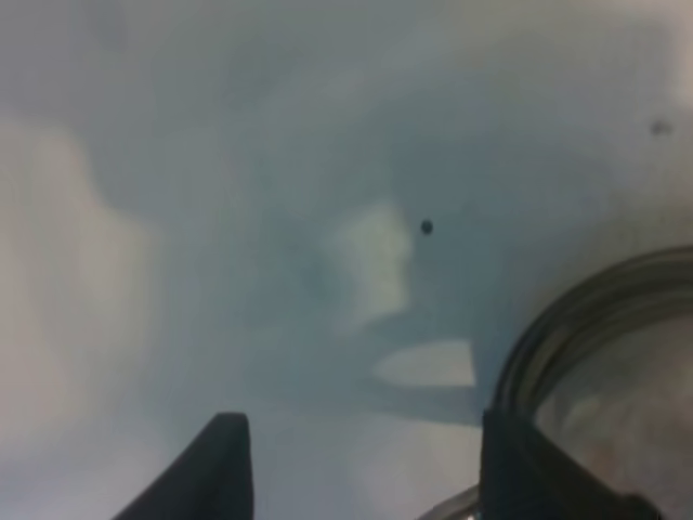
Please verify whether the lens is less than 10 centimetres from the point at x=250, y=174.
no
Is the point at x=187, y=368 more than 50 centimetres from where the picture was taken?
no
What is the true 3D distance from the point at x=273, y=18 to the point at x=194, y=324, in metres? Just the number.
0.100
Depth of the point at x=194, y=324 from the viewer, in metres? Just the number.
0.220
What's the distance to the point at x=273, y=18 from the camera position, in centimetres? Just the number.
18.2
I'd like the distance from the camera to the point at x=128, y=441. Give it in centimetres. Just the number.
24.1
